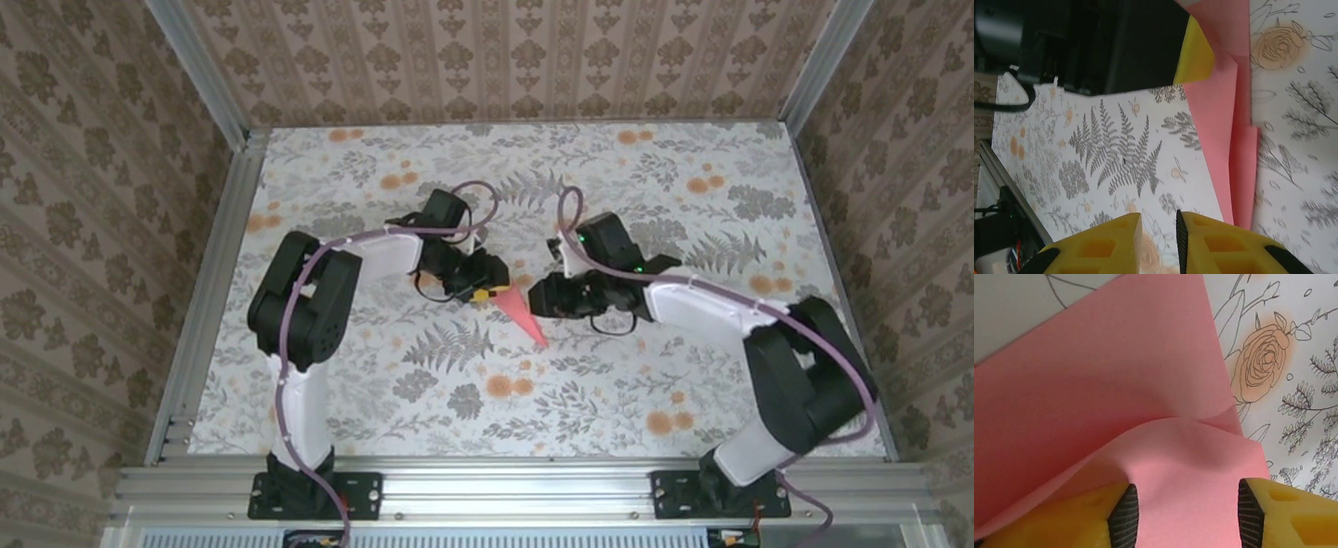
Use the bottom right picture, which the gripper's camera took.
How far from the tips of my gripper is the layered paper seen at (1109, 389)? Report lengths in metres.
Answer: 0.037m
